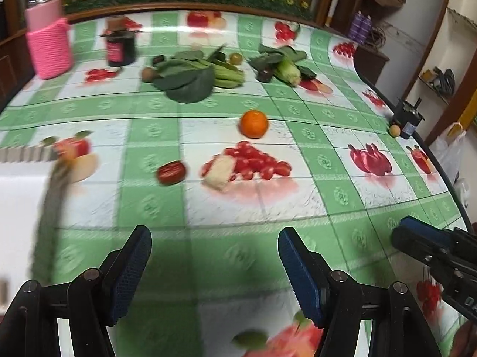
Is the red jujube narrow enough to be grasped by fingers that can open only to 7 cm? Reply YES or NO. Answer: YES.
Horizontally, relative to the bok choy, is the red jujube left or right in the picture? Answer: left
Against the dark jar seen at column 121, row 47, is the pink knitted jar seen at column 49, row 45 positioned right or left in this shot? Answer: left
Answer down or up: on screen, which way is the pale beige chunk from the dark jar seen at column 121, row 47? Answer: down
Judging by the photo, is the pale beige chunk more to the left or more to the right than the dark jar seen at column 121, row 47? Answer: right
